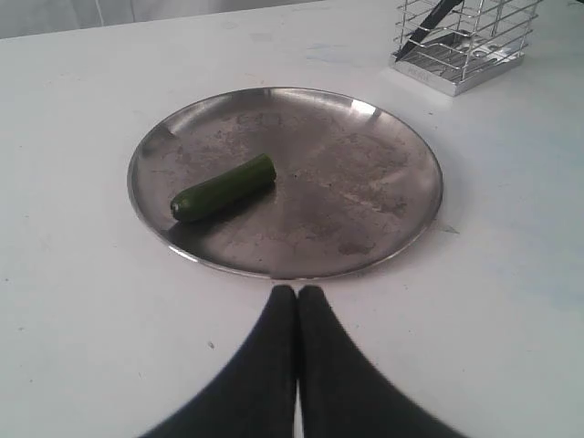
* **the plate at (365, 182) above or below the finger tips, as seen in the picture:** Above.
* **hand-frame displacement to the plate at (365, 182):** 6.2 cm to the right; 5.0 cm down; 26.3 cm forward.
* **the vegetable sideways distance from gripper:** 5.2 cm to the left.
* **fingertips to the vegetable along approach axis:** 22.4 cm.
